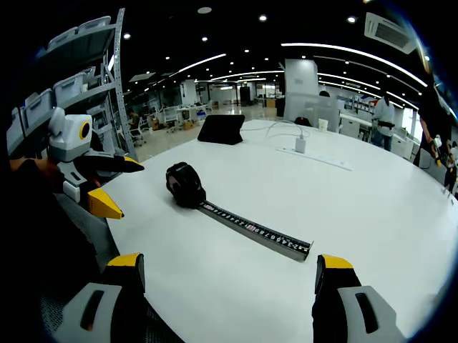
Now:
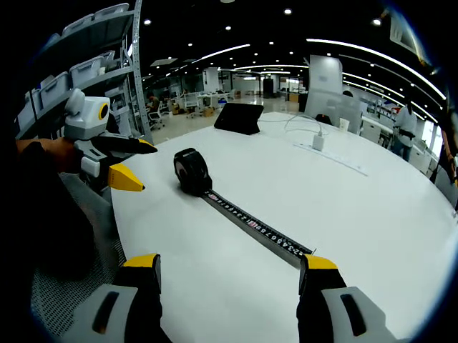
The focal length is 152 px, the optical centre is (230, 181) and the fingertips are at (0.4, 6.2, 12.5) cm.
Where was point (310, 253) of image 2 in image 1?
[309, 247]
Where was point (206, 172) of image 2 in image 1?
[199, 184]
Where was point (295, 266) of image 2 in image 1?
[298, 260]
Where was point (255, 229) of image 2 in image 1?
[254, 232]
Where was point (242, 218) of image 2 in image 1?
[240, 223]
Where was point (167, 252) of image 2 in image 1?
[167, 264]
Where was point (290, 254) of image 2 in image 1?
[290, 250]
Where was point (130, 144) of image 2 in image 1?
[116, 163]
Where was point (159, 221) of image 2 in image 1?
[158, 235]
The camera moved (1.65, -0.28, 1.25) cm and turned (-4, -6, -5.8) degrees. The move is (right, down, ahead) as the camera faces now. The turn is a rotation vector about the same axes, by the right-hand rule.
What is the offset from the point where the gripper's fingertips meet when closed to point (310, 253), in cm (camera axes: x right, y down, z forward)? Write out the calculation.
Match in image 1: (309, 247)
Lens distortion: too large to triangulate
Depth ≈ 17.1 cm
Right of the camera ≈ 11.1 cm
Down from the camera ≈ 10.0 cm
Offset = (right, down, depth) - fingertips = (11.1, 10.0, 17.1) - (0.4, 6.2, 12.5) = (10.7, 3.8, 4.6) cm
Between the fingers? no
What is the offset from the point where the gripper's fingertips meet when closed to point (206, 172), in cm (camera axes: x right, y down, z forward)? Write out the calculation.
Match in image 1: (199, 184)
Lens distortion: too large to triangulate
Depth ≈ 29.5 cm
Right of the camera = (x - centre x) × depth / focal length = (206 - 230) × 29.5 / 152 = -4.7 cm
Down from the camera = (y - centre y) × depth / focal length = (172 - 181) × 29.5 / 152 = -1.7 cm
Offset = (right, down, depth) - fingertips = (-4.7, -1.7, 29.5) - (0.4, 6.2, 12.5) = (-5.1, -7.9, 17.0) cm
Between the fingers? no
